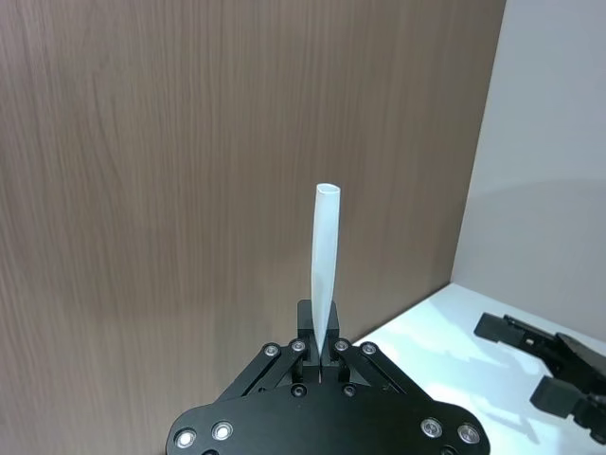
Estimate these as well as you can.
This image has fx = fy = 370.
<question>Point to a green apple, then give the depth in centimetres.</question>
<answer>I can't spot any green apple.</answer>
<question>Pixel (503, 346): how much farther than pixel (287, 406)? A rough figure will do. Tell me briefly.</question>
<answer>The range offset of pixel (503, 346) beyond pixel (287, 406) is 50 centimetres.</answer>
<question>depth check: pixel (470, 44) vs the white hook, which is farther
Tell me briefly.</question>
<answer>No white hook in view, so I can't say.</answer>
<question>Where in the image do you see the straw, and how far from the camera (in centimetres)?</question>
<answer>(325, 257), 15 centimetres</answer>
